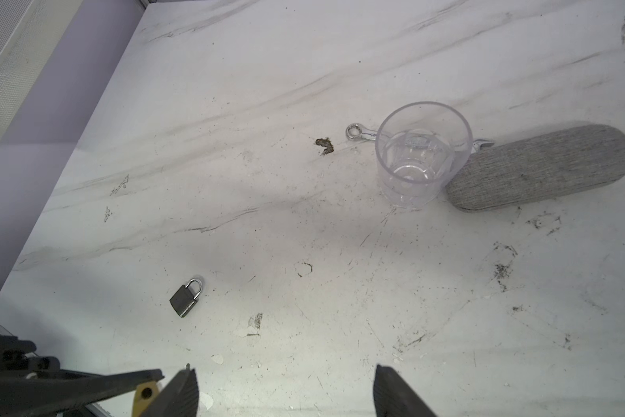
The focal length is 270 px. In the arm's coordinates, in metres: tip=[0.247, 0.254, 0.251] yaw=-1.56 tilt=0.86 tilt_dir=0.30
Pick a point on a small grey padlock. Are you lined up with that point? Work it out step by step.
Small grey padlock: at (187, 296)
Where the gripper would land if it went straight down: (344, 346)
Error right in the picture ≈ -0.208 m
Error up in the picture ≈ 0.060 m
Picture right, in the arm's axes = (cos(yaw), sin(yaw)) = (cos(-1.56), sin(-1.56)) = (0.011, -1.000)
Picture up, in the arm's axes = (-sin(yaw), cos(yaw)) = (1.000, 0.011)
Move = error right × picture right + error up × picture up = -0.208 × (0.011, -1.000) + 0.060 × (1.000, 0.011) = (0.058, 0.209) m
Goal = tip + move = (0.247, 0.254) + (0.058, 0.209) = (0.305, 0.463) m
Distance to move = √(0.058² + 0.209²) = 0.217 m
Lined up (within 0.02 m)? 0.217 ≥ 0.02, so no
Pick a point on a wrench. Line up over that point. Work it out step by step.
Wrench: at (356, 134)
Where the gripper would land if it went straight down: (344, 346)
Error right in the picture ≈ 0.041 m
Error up in the picture ≈ 0.259 m
Picture right, in the arm's axes = (cos(yaw), sin(yaw)) = (cos(-1.56), sin(-1.56)) = (0.011, -1.000)
Picture up, in the arm's axes = (-sin(yaw), cos(yaw)) = (1.000, 0.011)
Move = error right × picture right + error up × picture up = 0.041 × (0.011, -1.000) + 0.259 × (1.000, 0.011) = (0.259, -0.038) m
Goal = tip + move = (0.247, 0.254) + (0.259, -0.038) = (0.506, 0.216) m
Distance to move = √(0.259² + (-0.038)²) = 0.262 m
Lined up before moving (within 0.02 m)? 0.262 ≥ 0.02, so no
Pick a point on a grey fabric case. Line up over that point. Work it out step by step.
Grey fabric case: at (539, 168)
Where the gripper would land if it went straight down: (344, 346)
Error right in the picture ≈ 0.209 m
Error up in the picture ≈ 0.156 m
Picture right, in the arm's axes = (cos(yaw), sin(yaw)) = (cos(-1.56), sin(-1.56)) = (0.011, -1.000)
Picture up, in the arm's axes = (-sin(yaw), cos(yaw)) = (1.000, 0.011)
Move = error right × picture right + error up × picture up = 0.209 × (0.011, -1.000) + 0.156 × (1.000, 0.011) = (0.158, -0.207) m
Goal = tip + move = (0.247, 0.254) + (0.158, -0.207) = (0.405, 0.047) m
Distance to move = √(0.158² + (-0.207)²) = 0.260 m
Lined up before moving (within 0.02 m)? 0.260 ≥ 0.02, so no
